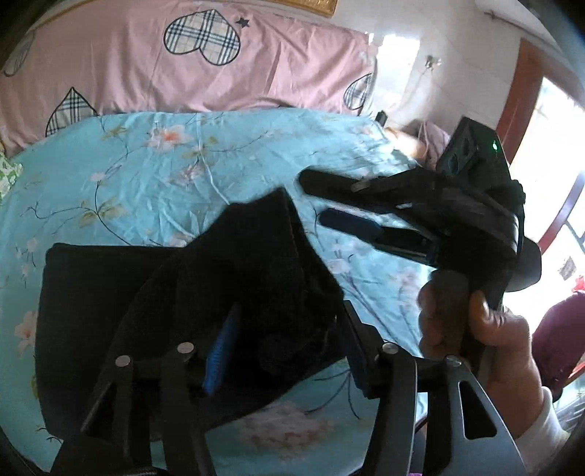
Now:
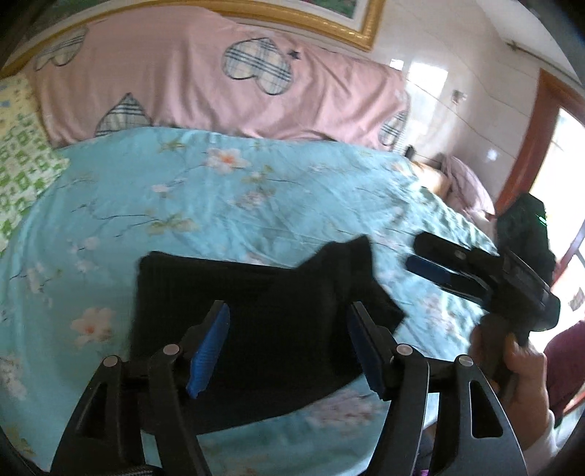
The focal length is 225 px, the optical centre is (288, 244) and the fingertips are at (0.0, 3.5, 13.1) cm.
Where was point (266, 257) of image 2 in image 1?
[192, 236]
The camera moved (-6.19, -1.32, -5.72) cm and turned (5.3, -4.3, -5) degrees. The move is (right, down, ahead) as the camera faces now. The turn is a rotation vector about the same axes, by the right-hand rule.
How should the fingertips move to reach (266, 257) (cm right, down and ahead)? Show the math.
Match in image 1: (192, 236)
Lens distortion: too large to triangulate
Depth ≈ 31.7 cm
Right of the camera = (x - centre x) · depth / focal length = (266 - 288) · 31.7 / 225 = -3.1 cm
Down from the camera = (y - centre y) · depth / focal length = (257 - 244) · 31.7 / 225 = 1.8 cm
Offset = (right, down, depth) - fingertips = (-3.1, 1.8, 31.7) - (0.0, 3.5, 13.1) = (-3.1, -1.7, 18.6) cm
Would the fingertips close on that exact spot? no
